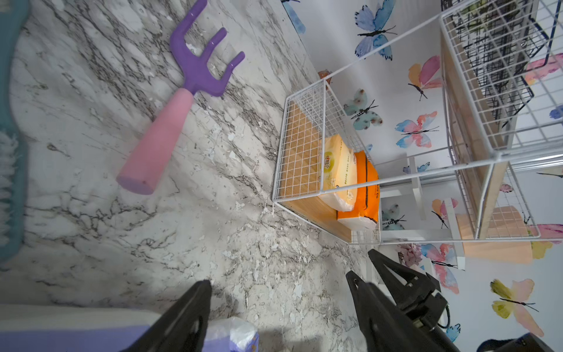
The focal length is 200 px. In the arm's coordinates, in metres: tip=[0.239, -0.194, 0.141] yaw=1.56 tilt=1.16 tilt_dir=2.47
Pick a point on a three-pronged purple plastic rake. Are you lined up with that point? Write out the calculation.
Three-pronged purple plastic rake: at (139, 175)
Going straight down, the gripper lands at: (158, 275)
Offset right in the image ≈ -0.038 m
Offset up in the image ≈ 0.068 m
Image right, in the arm's axes = (cos(yaw), sin(yaw)) = (cos(1.56), sin(1.56)) = (0.011, 1.000)
Image up, in the arm's axes = (-sin(yaw), cos(yaw)) = (-1.000, 0.011)
Move = offset right * image right + offset up * image up = -0.038 * (0.011, 1.000) + 0.068 * (-1.000, 0.011) = (-0.068, -0.037) m
Target = tip + move = (0.239, -0.194) + (-0.068, -0.037) = (0.171, -0.231) m
Distance to move = sqrt((-0.068)^2 + (-0.037)^2) = 0.077 m
Lined up (within 0.02 m)? 0.077 >= 0.02, so no
